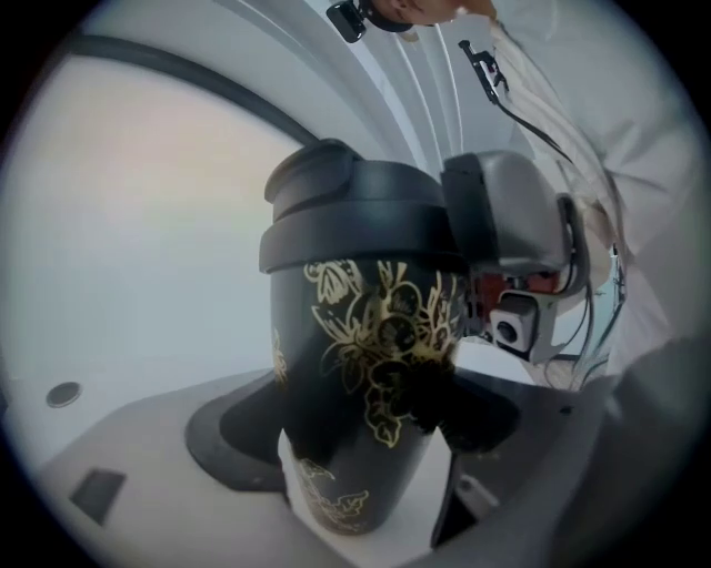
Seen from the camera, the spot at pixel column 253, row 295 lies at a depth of 69 centimeters.
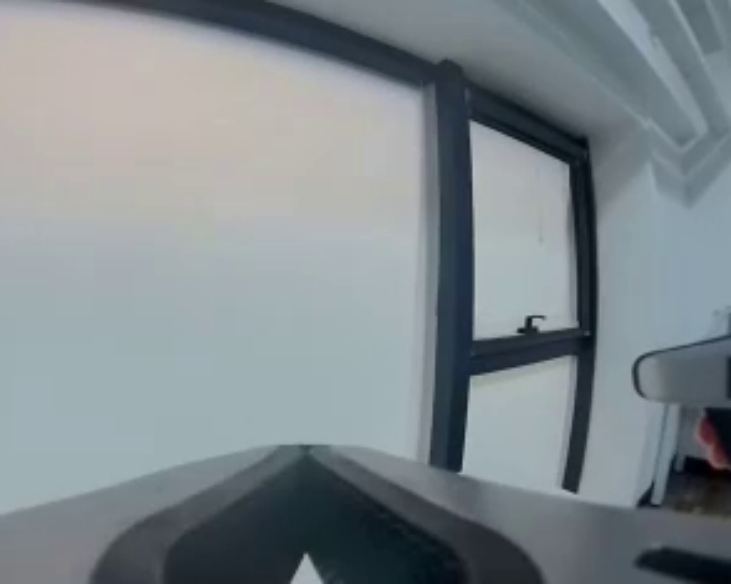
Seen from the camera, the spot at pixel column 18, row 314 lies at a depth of 52 centimeters.
